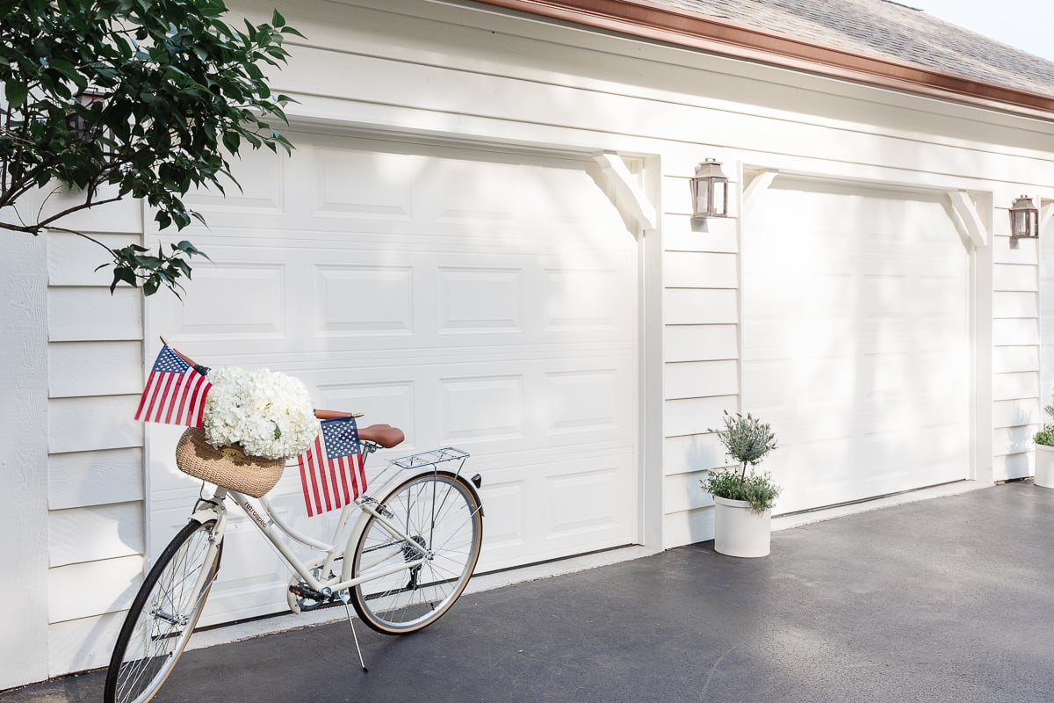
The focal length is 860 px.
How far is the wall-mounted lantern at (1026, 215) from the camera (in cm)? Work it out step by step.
Edge pixels: (1024, 195), (1024, 238)
Real size ≈ 31.6 cm
Size in pixels = 238 - 195 = 43 px
Depth = focal length · real size / size in pixels = 860 · 31.6 / 43 = 632.0 cm
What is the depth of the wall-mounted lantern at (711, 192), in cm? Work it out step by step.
Edge pixels: (708, 158), (708, 218)
Real size ≈ 32.1 cm
Size in pixels = 218 - 158 = 60 px
Depth = focal length · real size / size in pixels = 860 · 32.1 / 60 = 460.1 cm
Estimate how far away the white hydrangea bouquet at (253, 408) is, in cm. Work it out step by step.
Edge pixels: (202, 422), (319, 423)
Real size ≈ 35.9 cm
Size in pixels = √((319 - 202)² + (423 - 422)²) = 117 px
Depth = focal length · real size / size in pixels = 860 · 35.9 / 117 = 263.9 cm
